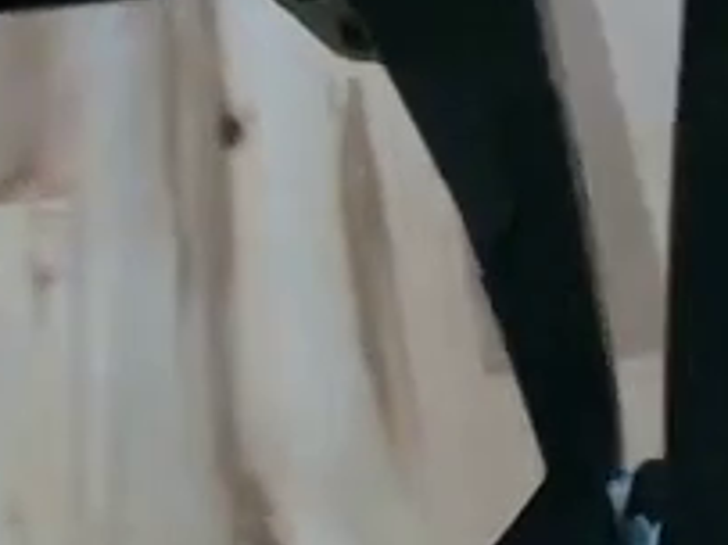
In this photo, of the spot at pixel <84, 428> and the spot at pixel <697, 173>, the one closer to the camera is the spot at pixel <697, 173>.
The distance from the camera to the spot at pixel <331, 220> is 267 millimetres.
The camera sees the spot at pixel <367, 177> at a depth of 273 millimetres.
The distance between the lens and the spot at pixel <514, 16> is 117 millimetres.
